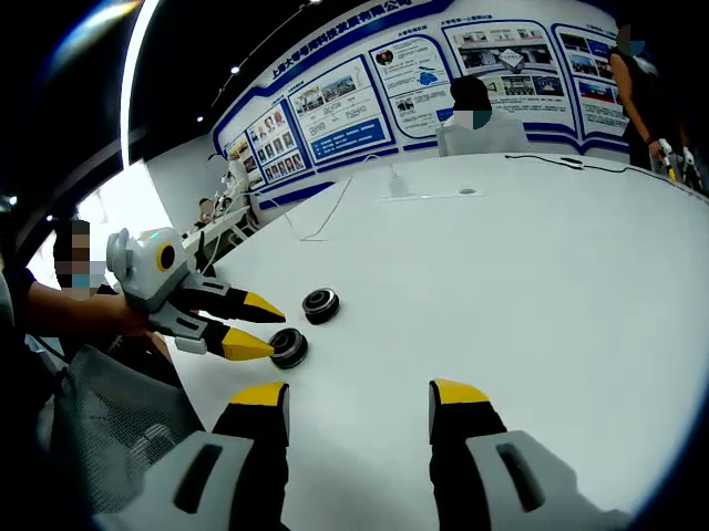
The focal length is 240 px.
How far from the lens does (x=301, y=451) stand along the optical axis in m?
0.134

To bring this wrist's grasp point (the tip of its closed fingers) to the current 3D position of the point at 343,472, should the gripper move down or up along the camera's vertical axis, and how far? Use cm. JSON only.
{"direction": "down", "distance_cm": 7.1}

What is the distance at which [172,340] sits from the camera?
0.338m

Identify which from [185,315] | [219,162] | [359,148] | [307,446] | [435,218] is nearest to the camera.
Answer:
[307,446]

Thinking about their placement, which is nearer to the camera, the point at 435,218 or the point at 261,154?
the point at 435,218

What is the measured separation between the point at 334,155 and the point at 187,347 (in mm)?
2799

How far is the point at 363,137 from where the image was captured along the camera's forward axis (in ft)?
7.221

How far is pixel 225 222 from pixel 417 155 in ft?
6.323

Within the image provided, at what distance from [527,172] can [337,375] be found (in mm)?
691

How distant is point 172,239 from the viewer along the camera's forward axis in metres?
0.170

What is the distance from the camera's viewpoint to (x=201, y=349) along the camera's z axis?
165mm

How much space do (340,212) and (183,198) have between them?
417.7 cm

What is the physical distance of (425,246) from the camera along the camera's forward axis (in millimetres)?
326

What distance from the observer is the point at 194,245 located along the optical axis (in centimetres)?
166.5

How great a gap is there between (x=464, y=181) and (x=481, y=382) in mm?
544

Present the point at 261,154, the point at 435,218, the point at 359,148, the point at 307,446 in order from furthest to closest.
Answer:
1. the point at 261,154
2. the point at 359,148
3. the point at 435,218
4. the point at 307,446

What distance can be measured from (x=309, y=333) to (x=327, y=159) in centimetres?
281.8

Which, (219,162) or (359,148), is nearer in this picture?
(359,148)

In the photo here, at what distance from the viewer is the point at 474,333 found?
0.179m

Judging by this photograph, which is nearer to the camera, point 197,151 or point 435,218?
point 435,218

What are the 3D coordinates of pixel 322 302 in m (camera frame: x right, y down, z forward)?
(-0.040, 0.032, 0.258)

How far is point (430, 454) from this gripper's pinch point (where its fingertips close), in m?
0.068

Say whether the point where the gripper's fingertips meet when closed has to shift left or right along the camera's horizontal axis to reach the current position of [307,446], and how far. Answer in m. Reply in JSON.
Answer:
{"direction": "left", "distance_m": 0.043}

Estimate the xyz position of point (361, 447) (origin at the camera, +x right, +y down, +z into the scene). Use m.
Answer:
(0.002, 0.119, 0.129)

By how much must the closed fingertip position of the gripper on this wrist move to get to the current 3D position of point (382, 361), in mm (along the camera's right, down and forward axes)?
(16, 12, 64)

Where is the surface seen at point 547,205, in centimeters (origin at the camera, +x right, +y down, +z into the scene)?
(34.1, -12.5, 30.9)

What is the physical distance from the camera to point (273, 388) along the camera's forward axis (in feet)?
0.309
